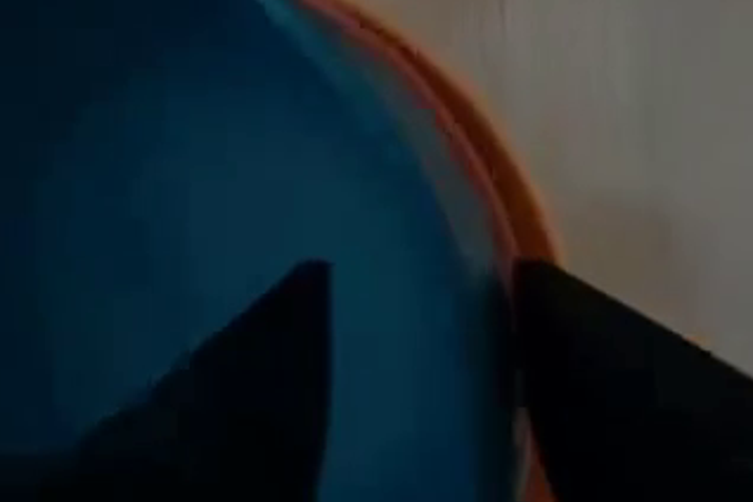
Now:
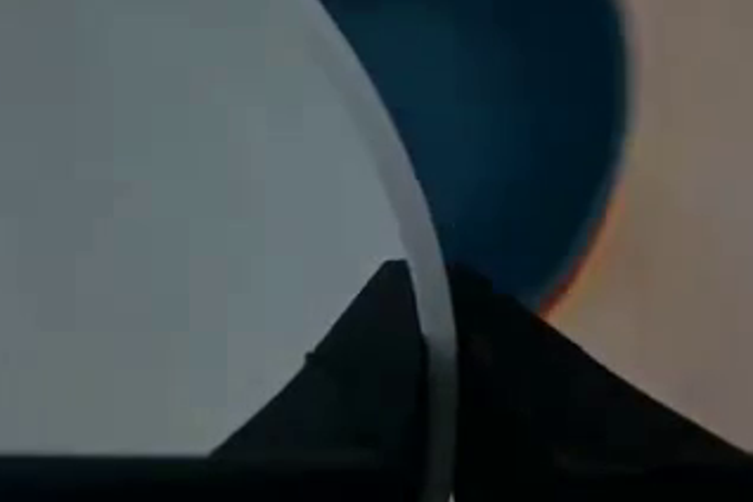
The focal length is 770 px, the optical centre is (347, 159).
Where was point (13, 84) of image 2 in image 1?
out of view
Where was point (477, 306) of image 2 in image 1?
on the gripper
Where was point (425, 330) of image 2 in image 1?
on the gripper
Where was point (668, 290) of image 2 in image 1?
hidden
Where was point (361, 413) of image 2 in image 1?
on the gripper
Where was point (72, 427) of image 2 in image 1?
out of view
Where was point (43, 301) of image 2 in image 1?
out of view
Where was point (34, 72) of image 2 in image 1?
out of view
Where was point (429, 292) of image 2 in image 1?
on the gripper
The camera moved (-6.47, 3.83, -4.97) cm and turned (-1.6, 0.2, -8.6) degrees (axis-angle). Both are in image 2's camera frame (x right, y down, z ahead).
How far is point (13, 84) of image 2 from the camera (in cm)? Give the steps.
In image 1: out of view, so can't triangulate
Depth by eye ≈ 12.0 cm
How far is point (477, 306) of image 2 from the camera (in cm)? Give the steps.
In image 1: it moves with the camera, so can't triangulate
Depth by eye ≈ 8.7 cm
